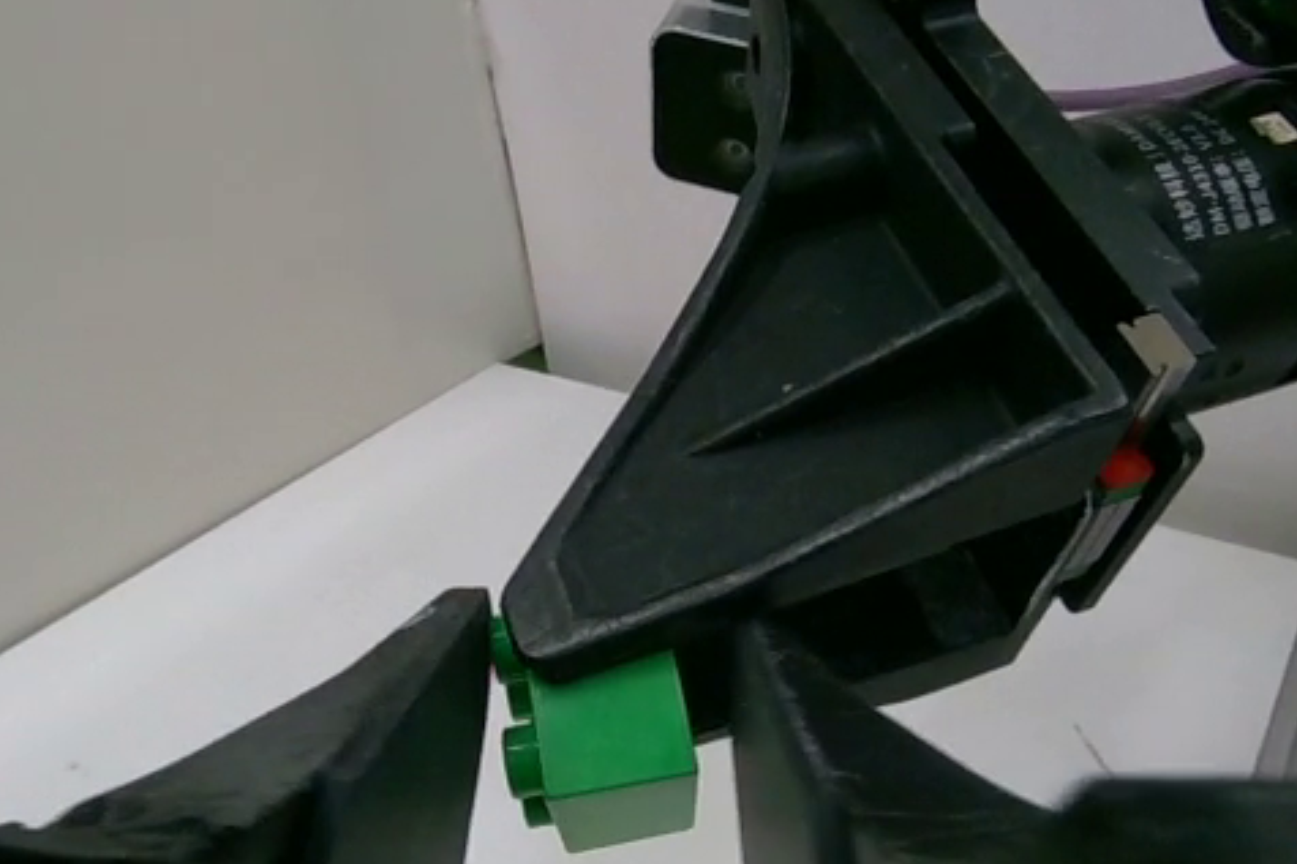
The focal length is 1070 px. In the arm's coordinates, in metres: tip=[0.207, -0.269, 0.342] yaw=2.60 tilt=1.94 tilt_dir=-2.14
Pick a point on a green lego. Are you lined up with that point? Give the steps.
Green lego: pixel (598, 750)
Going straight down, the gripper lands at: (604, 628)
Gap right in the image: about 0.000 m
Gap up in the image: about -0.023 m
Image right, in the arm's axes = (cos(yaw), sin(yaw)) = (cos(2.60), sin(2.60)) = (-0.857, 0.516)
Image up, in the arm's axes = (-sin(yaw), cos(yaw)) = (-0.516, -0.857)
Move = gap right * image right + gap up * image up = 0.000 * (-0.857, 0.516) + (-0.023) * (-0.516, -0.857) = (0.012, 0.020) m
Goal = tip + move = (0.207, -0.269) + (0.012, 0.020) = (0.219, -0.249) m
Length of the move = sqrt(0.012^2 + 0.020^2) = 0.023 m
Lined up (within 0.02 m)? 0.023 >= 0.02, so no
